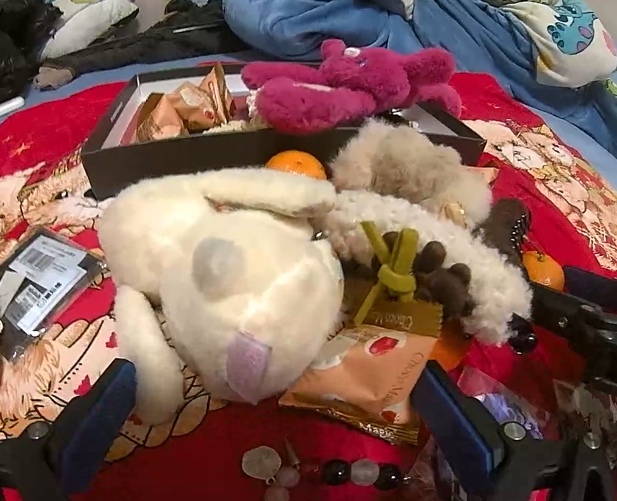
distance from the white plush seen at 222,284 to the point at 379,438?
=> 7.9 cm
Taking depth into account, what's the distance between the point at 419,256 and the point at 297,299?
=> 4.4 cm
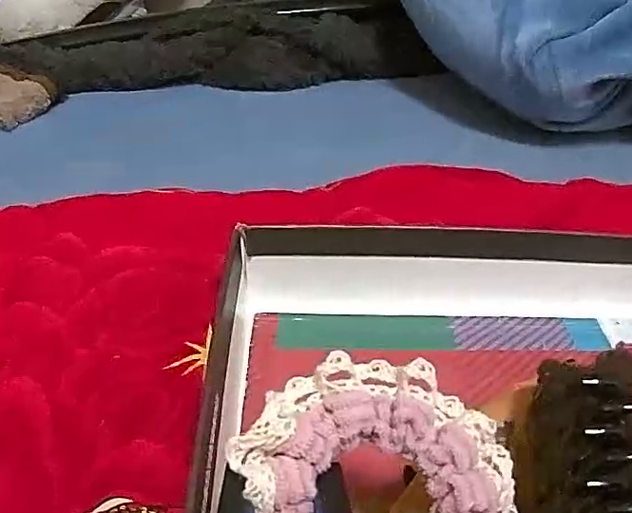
distance from the shallow box seen at 469,245 to the point at 347,31?
=> 41.5 cm
Taking depth into account, what's the distance between the point at 316,397 and the dark furry hair clip seen at 592,483?
=> 6.5 cm
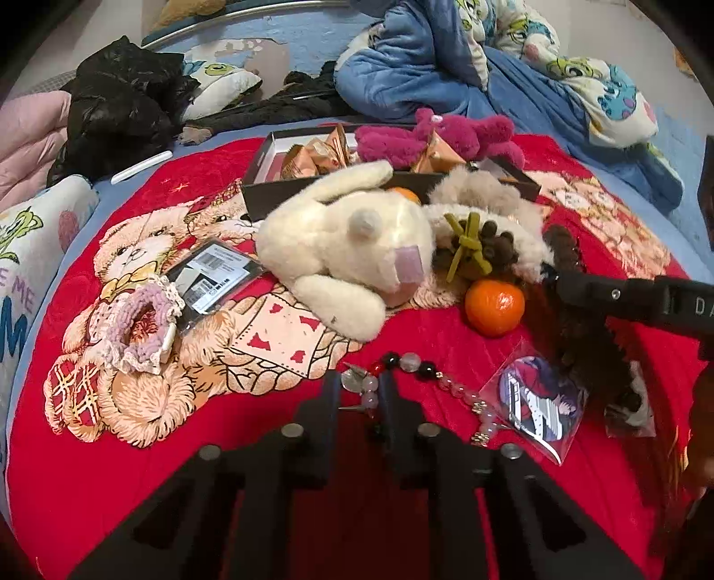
distance from the point at 297,466 to the point at 137,356?
=> 11.5 cm
Taking depth into account, what's the distance between the point at 475,186 and the point at 305,452?
=> 20.5 cm
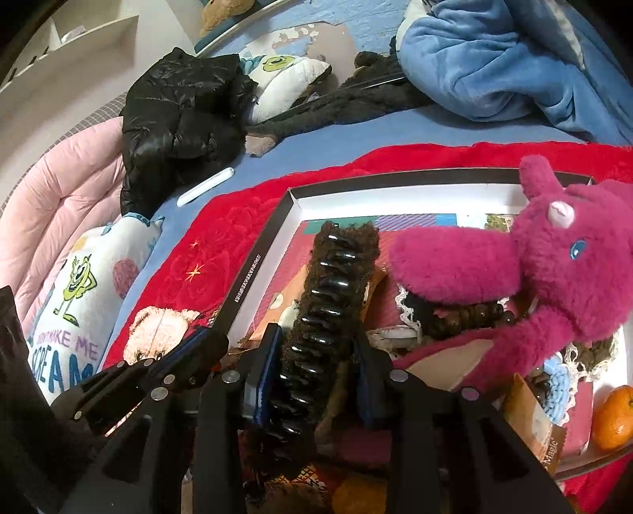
distance from the box seen at 396,177 to the point at 386,354?
=> 15.8 cm
Taking depth into account, what's the distance between the point at 297,332 and the point at 333,369?
=> 2.2 cm
